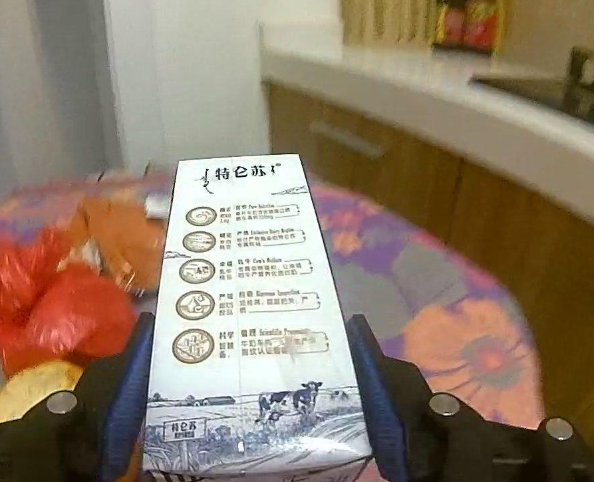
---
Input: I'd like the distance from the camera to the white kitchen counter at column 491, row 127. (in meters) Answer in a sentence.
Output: The depth of the white kitchen counter at column 491, row 127 is 0.326 m.
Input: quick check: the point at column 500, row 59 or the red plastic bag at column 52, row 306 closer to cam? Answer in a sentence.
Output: Checking the point at column 500, row 59 against the red plastic bag at column 52, row 306, the one with less depth is the red plastic bag at column 52, row 306.
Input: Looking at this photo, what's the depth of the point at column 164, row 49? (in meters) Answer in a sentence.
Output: Along the camera's viewing axis, the point at column 164, row 49 is 0.536 m out.
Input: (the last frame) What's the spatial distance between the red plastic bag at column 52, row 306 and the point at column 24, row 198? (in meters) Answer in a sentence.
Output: The straight-line distance between the red plastic bag at column 52, row 306 and the point at column 24, row 198 is 0.314 m.
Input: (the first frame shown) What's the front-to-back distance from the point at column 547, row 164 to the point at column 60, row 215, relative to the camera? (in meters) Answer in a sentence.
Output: Subtracting the depth of the point at column 547, row 164 from that of the point at column 60, row 215 gives 0.088 m.
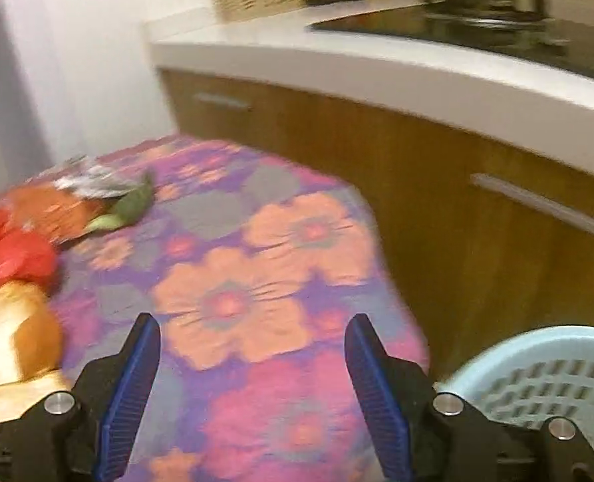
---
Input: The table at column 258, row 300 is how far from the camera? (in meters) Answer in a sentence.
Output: The table at column 258, row 300 is at a depth of 0.277 m.
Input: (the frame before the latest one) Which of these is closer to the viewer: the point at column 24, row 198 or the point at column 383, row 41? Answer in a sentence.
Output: Measured from the camera, the closer of the point at column 24, row 198 and the point at column 383, row 41 is the point at column 24, row 198.
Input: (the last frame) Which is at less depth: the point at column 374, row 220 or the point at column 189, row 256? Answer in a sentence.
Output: Between the point at column 374, row 220 and the point at column 189, row 256, the one more in the foreground is the point at column 189, row 256.
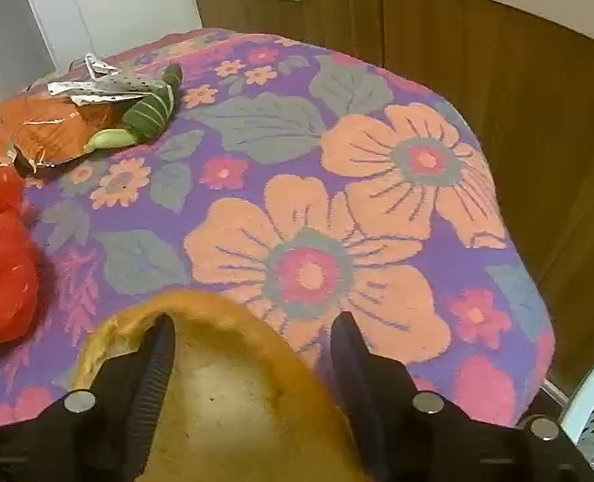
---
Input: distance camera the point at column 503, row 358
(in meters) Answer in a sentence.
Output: From the viewpoint of this photo, the point at column 503, row 358 is 0.141 m away.
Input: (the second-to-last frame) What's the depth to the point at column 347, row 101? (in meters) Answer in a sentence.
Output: Seen from the camera, the point at column 347, row 101 lies at a depth of 0.425 m.
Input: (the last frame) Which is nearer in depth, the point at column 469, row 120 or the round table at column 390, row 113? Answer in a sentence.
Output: In the depth comparison of the point at column 469, row 120 and the round table at column 390, row 113, the closer one is the round table at column 390, row 113.
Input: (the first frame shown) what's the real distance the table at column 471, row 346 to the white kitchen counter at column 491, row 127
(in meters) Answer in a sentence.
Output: Measured in 3D, the distance from the table at column 471, row 346 to the white kitchen counter at column 491, row 127 is 0.197 m.
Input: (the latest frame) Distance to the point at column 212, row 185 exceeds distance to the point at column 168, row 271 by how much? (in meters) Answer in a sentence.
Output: Along the optical axis, the point at column 212, row 185 is offset behind the point at column 168, row 271 by 0.035 m.
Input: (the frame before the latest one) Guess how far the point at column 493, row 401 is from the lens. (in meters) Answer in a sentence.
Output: The scene depth at the point at column 493, row 401 is 0.303 m.
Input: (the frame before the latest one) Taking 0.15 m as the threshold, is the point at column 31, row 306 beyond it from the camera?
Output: Yes.
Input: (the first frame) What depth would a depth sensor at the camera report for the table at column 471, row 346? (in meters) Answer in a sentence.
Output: The scene depth at the table at column 471, row 346 is 0.239 m.
